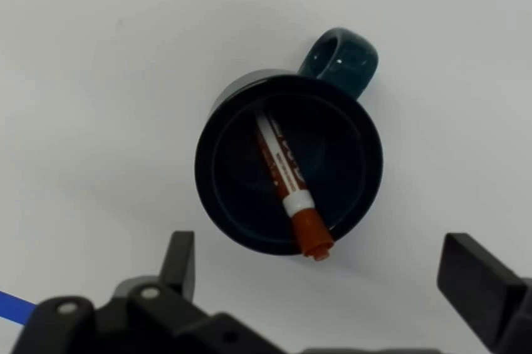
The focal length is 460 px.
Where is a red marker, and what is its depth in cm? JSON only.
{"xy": [287, 169], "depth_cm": 26.9}
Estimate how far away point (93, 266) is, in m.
0.368
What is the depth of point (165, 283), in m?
0.123
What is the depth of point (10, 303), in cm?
37.9
